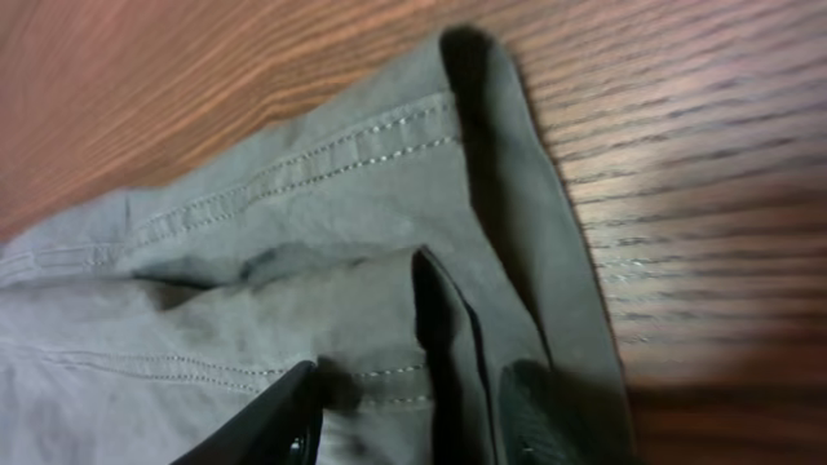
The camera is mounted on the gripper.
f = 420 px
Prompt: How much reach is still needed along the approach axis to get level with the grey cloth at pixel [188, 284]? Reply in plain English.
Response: The gripper's remaining advance to be level with the grey cloth at pixel [188, 284] is 6.5 centimeters.

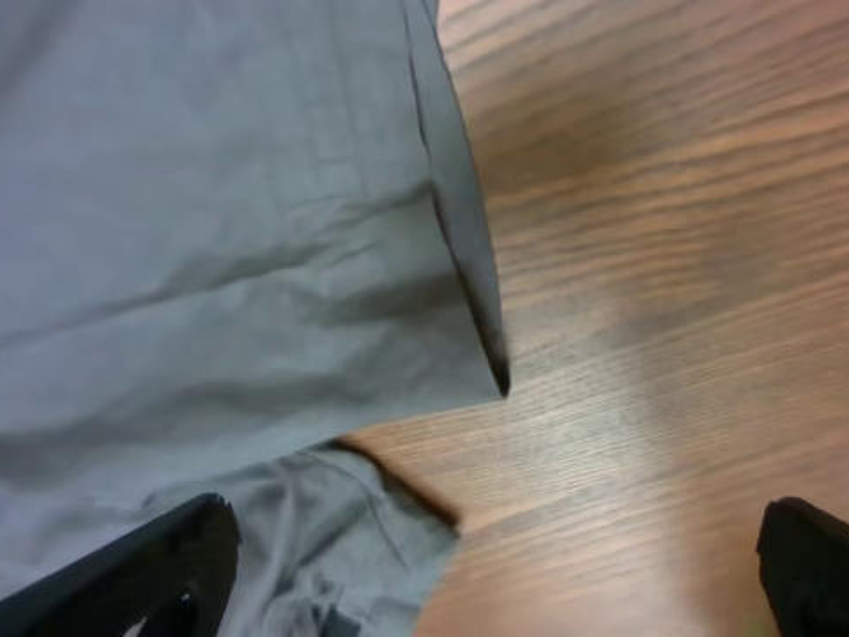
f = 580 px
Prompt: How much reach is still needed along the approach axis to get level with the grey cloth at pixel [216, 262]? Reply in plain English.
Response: The gripper's remaining advance to be level with the grey cloth at pixel [216, 262] is 17.6 centimeters.

